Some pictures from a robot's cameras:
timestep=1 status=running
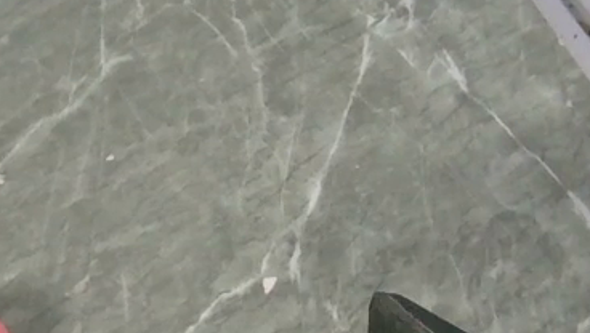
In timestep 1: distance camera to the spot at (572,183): 0.369 m
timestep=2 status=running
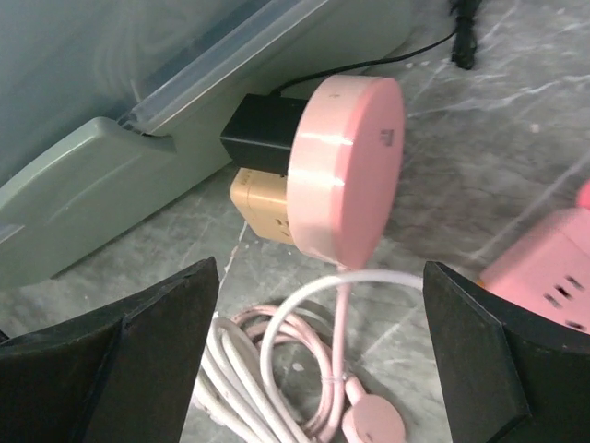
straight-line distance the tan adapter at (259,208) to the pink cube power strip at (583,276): 0.169 m
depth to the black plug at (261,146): 0.201 m
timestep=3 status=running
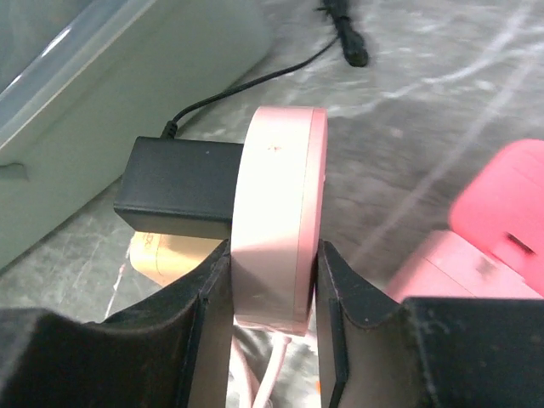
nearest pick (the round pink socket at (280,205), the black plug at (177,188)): The round pink socket
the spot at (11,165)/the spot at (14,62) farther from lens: The spot at (11,165)
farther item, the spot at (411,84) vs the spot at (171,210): The spot at (411,84)
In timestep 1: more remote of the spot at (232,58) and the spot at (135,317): The spot at (232,58)
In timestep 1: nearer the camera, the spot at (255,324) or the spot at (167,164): The spot at (255,324)
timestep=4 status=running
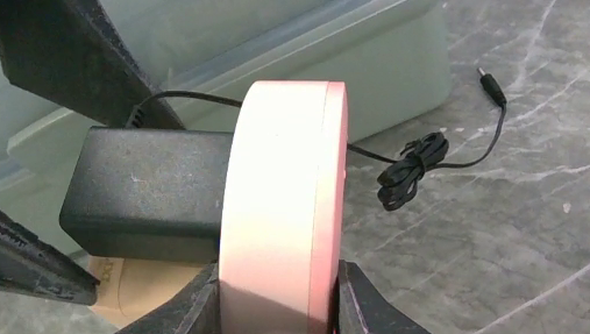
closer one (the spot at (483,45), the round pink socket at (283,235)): The round pink socket at (283,235)
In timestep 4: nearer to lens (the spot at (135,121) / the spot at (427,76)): The spot at (135,121)
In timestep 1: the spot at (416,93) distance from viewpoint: 0.411 m
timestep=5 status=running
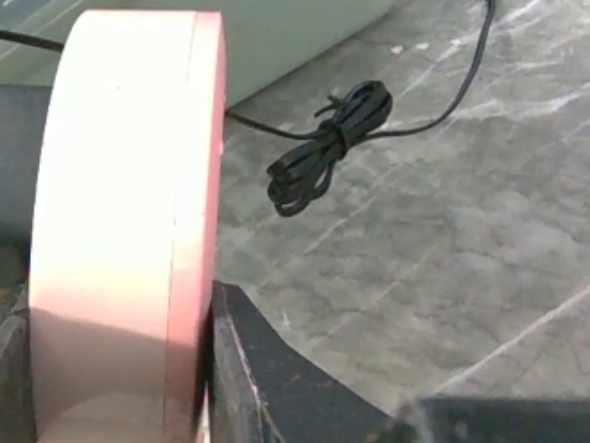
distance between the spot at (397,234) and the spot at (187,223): 0.183 m
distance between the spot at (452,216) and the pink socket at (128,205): 0.187 m
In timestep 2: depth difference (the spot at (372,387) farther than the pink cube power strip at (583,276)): 0.098 m
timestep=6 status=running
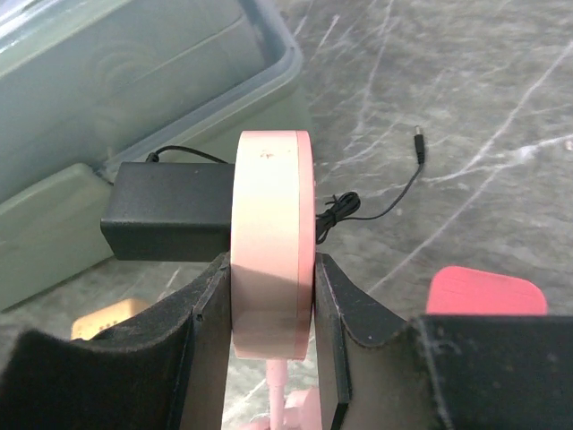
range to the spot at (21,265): 0.345 m
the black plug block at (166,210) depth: 0.142 m
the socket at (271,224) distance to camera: 0.128 m
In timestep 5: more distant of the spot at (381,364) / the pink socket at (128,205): The spot at (381,364)
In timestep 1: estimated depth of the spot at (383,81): 0.419 m
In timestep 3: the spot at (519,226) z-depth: 0.153 m
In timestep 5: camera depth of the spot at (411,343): 0.275 m
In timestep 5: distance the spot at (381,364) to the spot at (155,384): 0.163 m
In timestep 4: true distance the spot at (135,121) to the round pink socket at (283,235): 0.105 m
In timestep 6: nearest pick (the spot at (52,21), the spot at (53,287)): The spot at (52,21)
